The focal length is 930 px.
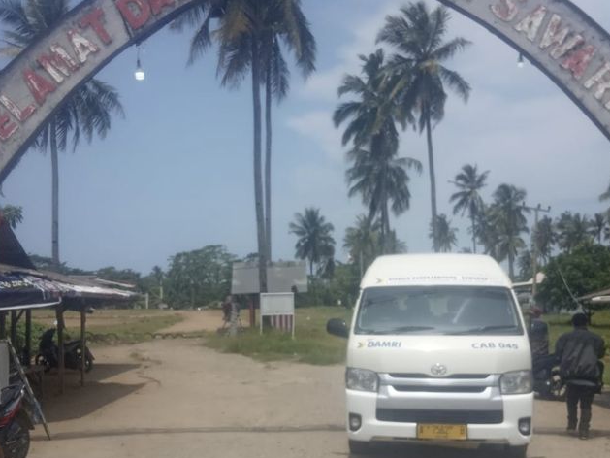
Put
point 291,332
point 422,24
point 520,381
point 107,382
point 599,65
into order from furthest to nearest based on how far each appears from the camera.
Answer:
point 422,24 > point 291,332 > point 107,382 > point 599,65 > point 520,381

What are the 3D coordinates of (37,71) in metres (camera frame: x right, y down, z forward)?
(-3.67, -2.16, 12.82)

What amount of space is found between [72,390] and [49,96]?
8.26 metres

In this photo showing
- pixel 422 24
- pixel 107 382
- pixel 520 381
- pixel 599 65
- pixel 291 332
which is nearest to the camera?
pixel 520 381

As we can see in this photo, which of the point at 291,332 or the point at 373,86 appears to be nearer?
the point at 291,332

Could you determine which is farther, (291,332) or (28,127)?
(291,332)

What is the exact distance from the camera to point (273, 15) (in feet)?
121

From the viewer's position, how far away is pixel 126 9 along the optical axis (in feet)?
42.8

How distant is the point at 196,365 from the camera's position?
2447cm

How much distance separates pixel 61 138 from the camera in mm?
41488

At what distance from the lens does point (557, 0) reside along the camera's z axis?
1255cm

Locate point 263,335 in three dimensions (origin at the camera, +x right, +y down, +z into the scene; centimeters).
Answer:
(-142, 361, 3170)

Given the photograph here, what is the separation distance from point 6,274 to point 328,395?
6.20 m

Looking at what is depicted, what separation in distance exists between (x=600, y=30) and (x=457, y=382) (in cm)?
585

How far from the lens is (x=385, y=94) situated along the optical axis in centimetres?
4657

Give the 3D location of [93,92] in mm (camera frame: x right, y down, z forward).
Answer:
(-9619, -6201, 42553)

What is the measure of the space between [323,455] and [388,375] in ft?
6.30

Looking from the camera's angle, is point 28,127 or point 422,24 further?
point 422,24

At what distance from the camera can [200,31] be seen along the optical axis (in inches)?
1418

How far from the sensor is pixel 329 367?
2384cm

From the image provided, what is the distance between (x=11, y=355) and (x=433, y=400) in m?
6.35

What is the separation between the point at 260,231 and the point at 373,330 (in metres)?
26.3

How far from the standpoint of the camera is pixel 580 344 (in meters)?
11.6
